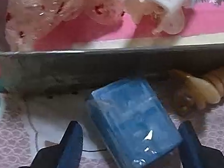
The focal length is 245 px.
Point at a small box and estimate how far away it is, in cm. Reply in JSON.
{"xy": [133, 122], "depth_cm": 10.9}
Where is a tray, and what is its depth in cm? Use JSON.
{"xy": [208, 50], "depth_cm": 12.4}
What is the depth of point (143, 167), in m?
0.10
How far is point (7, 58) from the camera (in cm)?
9.5
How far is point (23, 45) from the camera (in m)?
0.12
